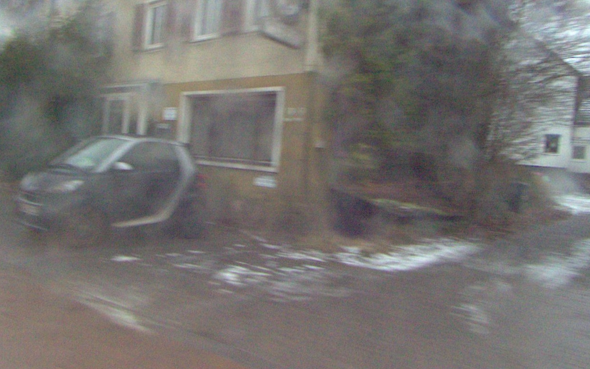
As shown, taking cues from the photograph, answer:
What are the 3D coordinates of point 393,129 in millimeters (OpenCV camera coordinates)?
(2070, -1115, 10022)

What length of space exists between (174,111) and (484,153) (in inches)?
291

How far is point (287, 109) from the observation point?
9.08 m

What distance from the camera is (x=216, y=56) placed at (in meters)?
10.5

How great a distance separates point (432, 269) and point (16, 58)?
10.6 meters

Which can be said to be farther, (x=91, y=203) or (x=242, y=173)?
(x=242, y=173)

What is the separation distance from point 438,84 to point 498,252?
157 inches

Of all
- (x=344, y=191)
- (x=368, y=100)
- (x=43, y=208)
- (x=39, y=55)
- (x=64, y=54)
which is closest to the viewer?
(x=43, y=208)

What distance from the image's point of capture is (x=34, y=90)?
1154cm

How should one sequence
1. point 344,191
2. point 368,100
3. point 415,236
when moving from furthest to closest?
point 368,100 → point 344,191 → point 415,236

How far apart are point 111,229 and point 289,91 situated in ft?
13.9

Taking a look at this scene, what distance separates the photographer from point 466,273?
7226 millimetres

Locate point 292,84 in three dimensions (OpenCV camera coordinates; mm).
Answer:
(-45, -1842, 9001)

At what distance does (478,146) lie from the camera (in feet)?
38.2

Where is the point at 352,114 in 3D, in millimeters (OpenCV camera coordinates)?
(1120, -1326, 9361)

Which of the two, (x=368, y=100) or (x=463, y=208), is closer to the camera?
(x=368, y=100)

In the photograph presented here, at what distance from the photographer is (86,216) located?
20.3 feet

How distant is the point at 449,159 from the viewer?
11.6 metres

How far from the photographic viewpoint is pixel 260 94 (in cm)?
970

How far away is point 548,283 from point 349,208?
12.9 feet

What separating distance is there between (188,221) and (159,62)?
585cm

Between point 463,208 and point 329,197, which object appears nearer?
point 329,197

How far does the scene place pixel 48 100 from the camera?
11.8 m
